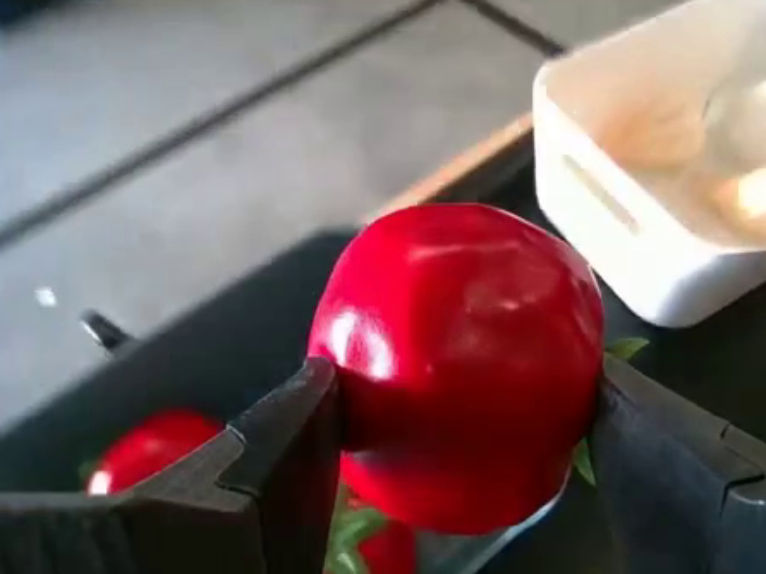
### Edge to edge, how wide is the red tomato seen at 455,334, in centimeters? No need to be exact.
approx. 5 cm

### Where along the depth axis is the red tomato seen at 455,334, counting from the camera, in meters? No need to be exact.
approx. 0.09 m

